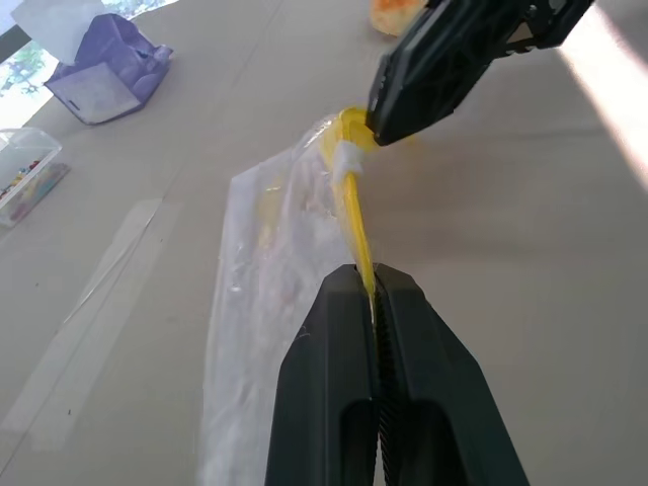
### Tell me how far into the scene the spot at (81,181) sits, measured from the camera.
390mm

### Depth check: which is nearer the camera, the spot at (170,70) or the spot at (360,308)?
The spot at (360,308)

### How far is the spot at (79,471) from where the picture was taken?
187mm

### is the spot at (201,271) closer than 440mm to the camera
Yep

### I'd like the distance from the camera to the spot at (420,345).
66mm

